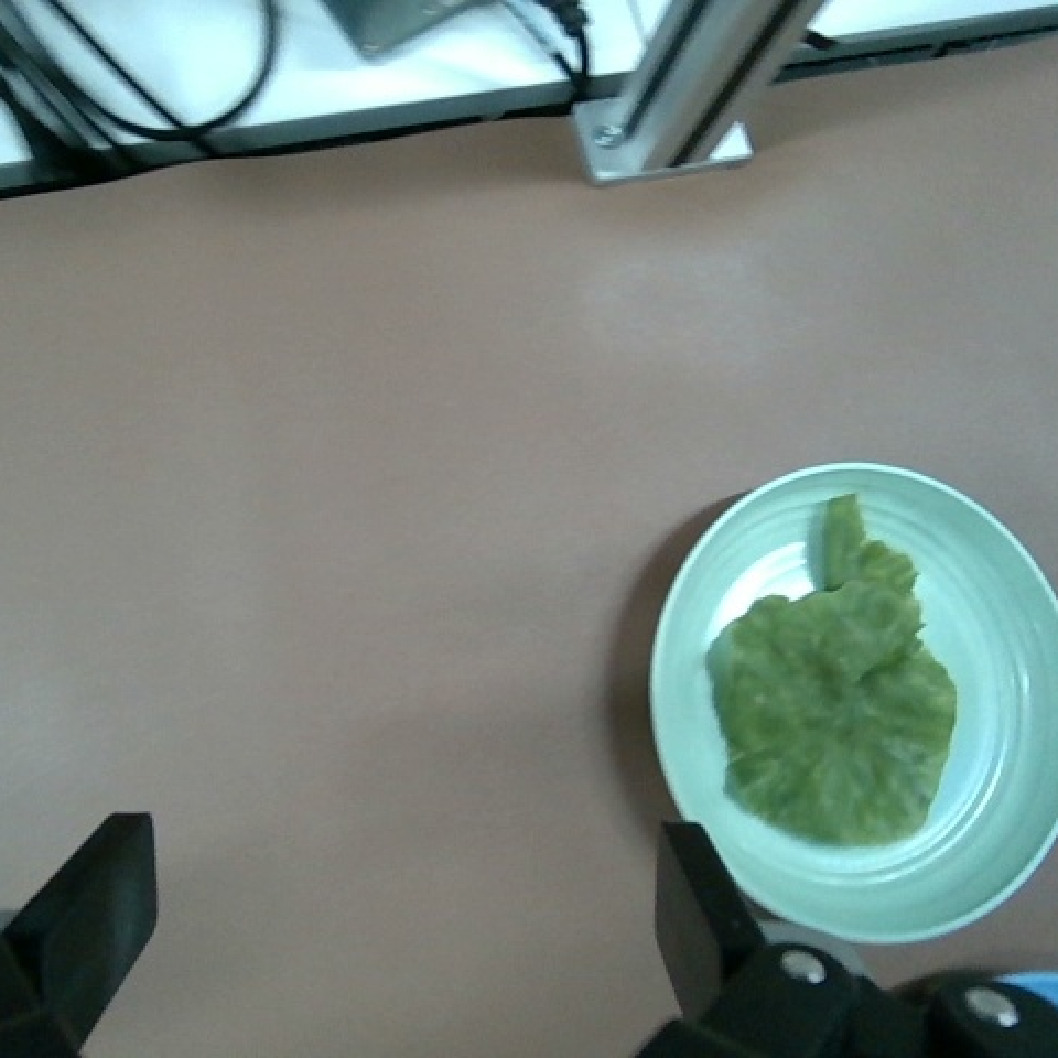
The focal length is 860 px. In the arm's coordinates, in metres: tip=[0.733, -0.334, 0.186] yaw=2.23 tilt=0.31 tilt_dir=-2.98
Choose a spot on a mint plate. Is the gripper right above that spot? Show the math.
Mint plate: pixel (1028, 640)
Where the gripper would land: (369, 775)
Offset right in the picture: about 0.293 m
Offset up in the picture: about 0.051 m
Picture right, in the arm's axes = (cos(yaw), sin(yaw)) = (cos(2.23), sin(2.23)) = (-0.612, 0.790)
Picture up, in the arm's axes = (-sin(yaw), cos(yaw)) = (-0.790, -0.612)
Move = offset right * picture right + offset up * picture up = 0.293 * (-0.612, 0.790) + 0.051 * (-0.790, -0.612) = (-0.220, 0.200) m
Target = tip + move = (0.733, -0.334) + (-0.220, 0.200) = (0.513, -0.134) m
Length of the move = sqrt((-0.220)^2 + 0.200^2) = 0.297 m
Lined up (within 0.02 m)? 0.297 >= 0.02, so no
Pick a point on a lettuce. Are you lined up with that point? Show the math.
Lettuce: pixel (834, 706)
Where the gripper would land: (369, 775)
Offset right in the picture: about 0.197 m
Offset up in the picture: about 0.024 m
Picture right, in the arm's axes = (cos(yaw), sin(yaw)) = (cos(2.23), sin(2.23)) = (-0.612, 0.790)
Picture up, in the arm's axes = (-sin(yaw), cos(yaw)) = (-0.790, -0.612)
Move = offset right * picture right + offset up * picture up = 0.197 * (-0.612, 0.790) + 0.024 * (-0.790, -0.612) = (-0.140, 0.141) m
Target = tip + move = (0.733, -0.334) + (-0.140, 0.141) = (0.593, -0.193) m
Length of the move = sqrt((-0.140)^2 + 0.141^2) = 0.199 m
Lined up (within 0.02 m)? 0.199 >= 0.02, so no
